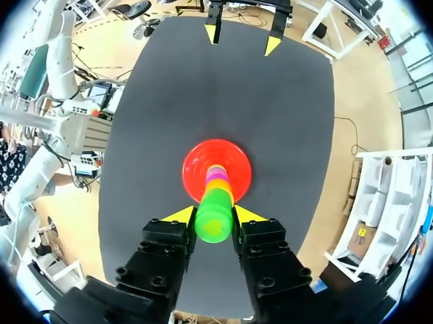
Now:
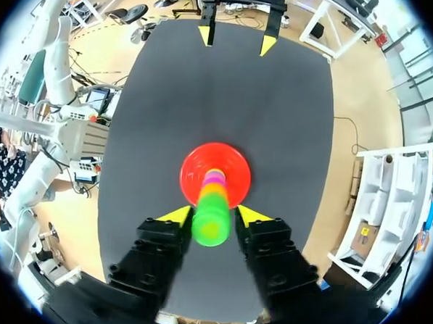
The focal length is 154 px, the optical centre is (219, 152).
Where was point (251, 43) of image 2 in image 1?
[255, 42]
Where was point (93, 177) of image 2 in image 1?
[94, 172]
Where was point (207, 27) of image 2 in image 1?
[213, 26]
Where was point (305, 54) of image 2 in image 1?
[308, 53]
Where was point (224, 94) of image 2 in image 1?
[227, 92]
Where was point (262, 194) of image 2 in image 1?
[263, 191]
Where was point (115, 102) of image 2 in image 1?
[118, 97]
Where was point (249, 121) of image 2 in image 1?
[251, 119]
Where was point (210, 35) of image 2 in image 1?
[216, 34]
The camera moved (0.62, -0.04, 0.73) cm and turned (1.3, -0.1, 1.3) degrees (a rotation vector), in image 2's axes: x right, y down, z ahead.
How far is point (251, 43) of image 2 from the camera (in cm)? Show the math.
Match in image 1: (255, 42)
Lens distortion: too large to triangulate
Depth by eye ≈ 39.9 cm
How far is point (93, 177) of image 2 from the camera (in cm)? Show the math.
Match in image 1: (94, 172)
Lens distortion: too large to triangulate
Depth by eye ≈ 78.8 cm
